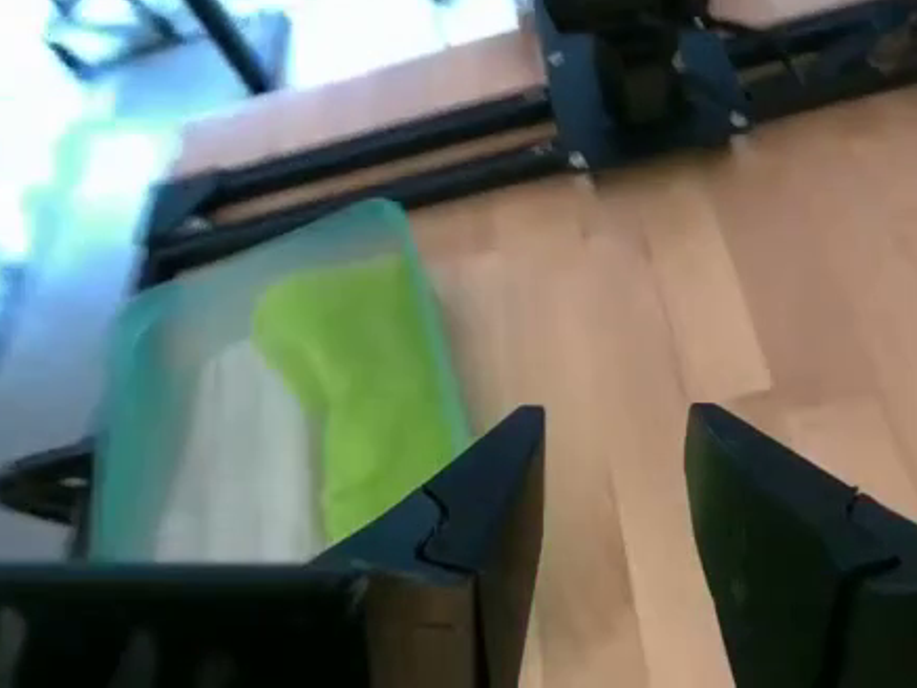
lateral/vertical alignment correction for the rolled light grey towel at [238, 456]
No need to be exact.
Left: 18 cm, then down: 14 cm.
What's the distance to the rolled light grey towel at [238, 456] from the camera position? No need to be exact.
36 cm.
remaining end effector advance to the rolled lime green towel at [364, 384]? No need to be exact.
20 cm.
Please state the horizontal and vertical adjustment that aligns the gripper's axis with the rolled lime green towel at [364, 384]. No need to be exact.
Left: 11 cm, then down: 9 cm.
